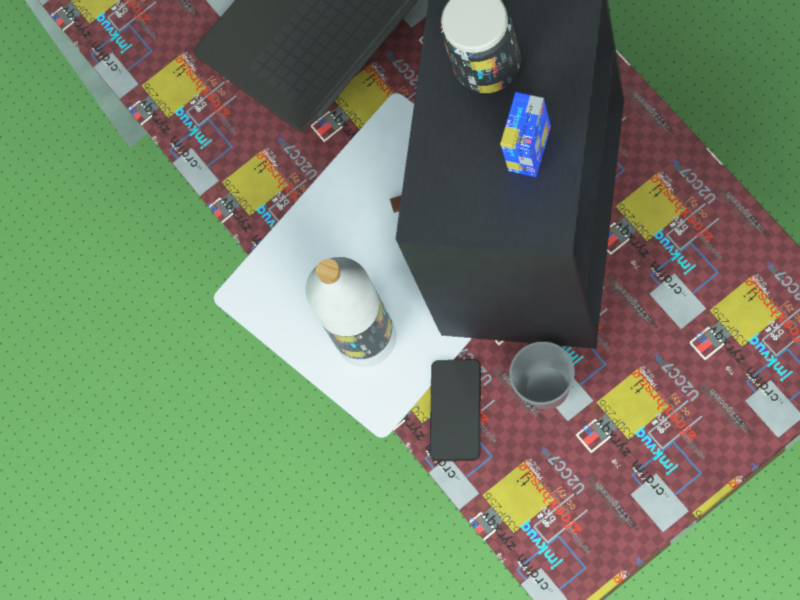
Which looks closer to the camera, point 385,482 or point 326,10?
point 326,10

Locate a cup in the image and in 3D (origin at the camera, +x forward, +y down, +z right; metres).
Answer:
(542, 374), at (3.414, 0.104, 0.200)

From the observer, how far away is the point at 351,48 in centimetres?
359.9

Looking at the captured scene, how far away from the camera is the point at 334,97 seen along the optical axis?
11.106 ft

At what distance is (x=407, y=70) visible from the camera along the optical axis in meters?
3.59

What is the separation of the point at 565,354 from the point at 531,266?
28.3 cm

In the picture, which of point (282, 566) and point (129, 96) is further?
point (282, 566)

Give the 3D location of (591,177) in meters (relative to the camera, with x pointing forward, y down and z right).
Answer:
(3.271, -0.164, 0.257)

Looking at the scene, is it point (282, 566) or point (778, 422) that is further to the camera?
point (282, 566)

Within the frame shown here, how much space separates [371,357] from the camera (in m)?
3.42

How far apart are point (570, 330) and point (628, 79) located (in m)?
0.42

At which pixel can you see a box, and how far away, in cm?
(525,134), 298.3 cm

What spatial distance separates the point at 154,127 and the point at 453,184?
0.70 metres

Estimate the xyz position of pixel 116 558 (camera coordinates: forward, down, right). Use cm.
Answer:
(426.2, 45.2, -49.6)

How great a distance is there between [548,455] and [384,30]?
639 millimetres

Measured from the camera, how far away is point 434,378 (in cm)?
343.1

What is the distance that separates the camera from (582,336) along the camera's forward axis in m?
3.37

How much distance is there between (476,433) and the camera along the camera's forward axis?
11.148ft

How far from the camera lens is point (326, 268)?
10.436ft
